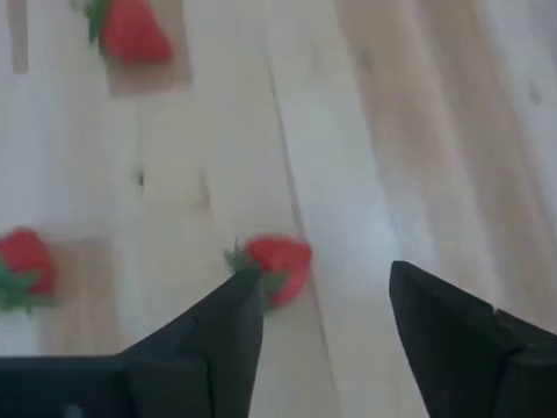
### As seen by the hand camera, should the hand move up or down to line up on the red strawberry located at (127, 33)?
Up

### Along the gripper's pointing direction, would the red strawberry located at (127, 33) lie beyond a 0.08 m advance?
Yes

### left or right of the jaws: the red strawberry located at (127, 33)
Left

